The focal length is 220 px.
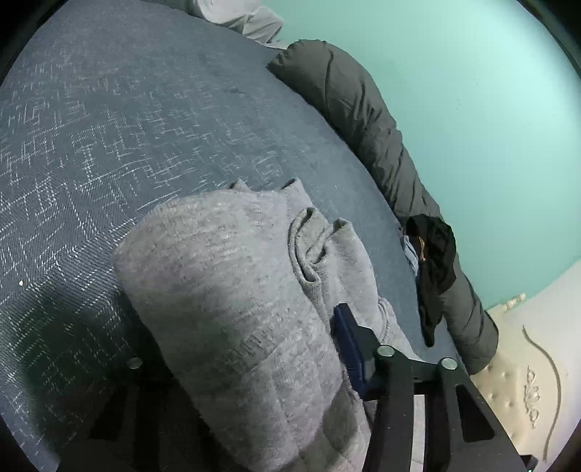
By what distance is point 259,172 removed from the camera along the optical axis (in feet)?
0.654

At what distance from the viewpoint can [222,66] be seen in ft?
0.849

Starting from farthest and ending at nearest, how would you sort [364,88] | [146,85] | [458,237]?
[458,237]
[364,88]
[146,85]

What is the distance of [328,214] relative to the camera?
28.3 centimetres

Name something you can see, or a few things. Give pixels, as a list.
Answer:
- cream headboard (527, 363)

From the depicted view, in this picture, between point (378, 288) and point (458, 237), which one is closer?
point (378, 288)

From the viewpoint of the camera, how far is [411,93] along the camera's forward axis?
711 mm

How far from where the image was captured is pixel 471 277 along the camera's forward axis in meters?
0.973

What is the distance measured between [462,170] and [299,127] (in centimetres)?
91.1

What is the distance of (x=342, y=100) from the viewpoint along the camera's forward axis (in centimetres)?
52.6

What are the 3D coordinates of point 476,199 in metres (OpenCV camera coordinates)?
(0.940, -0.224, 0.807)

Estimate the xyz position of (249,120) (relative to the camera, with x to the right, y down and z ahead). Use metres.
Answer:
(-0.049, -0.150, 0.236)

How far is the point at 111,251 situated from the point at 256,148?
18.0cm

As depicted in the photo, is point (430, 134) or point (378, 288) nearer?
point (378, 288)

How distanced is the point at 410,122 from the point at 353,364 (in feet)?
3.446

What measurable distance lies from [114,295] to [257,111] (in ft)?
0.948

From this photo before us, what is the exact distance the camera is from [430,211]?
72.2cm

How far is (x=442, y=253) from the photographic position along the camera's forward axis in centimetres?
63.4
